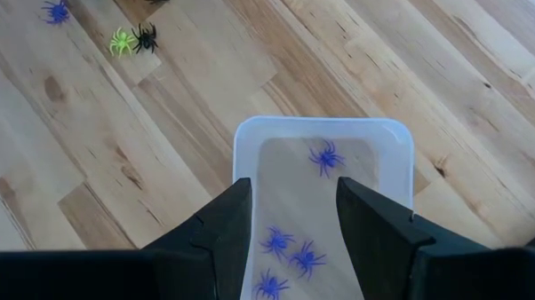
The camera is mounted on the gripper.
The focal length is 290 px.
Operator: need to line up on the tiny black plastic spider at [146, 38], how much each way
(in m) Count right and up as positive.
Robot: (-0.143, +0.050)
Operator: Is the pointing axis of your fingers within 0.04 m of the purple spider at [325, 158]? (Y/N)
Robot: N.
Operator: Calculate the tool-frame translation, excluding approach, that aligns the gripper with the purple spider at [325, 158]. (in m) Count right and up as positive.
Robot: (+0.039, -0.055)
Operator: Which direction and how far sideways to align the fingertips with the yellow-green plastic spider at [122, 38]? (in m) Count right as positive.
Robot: -0.170
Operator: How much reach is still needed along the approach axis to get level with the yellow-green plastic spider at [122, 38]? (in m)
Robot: 0.225
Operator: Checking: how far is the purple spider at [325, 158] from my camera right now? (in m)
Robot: 0.269
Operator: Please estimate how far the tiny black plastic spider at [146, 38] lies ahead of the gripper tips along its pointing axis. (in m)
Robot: 0.222
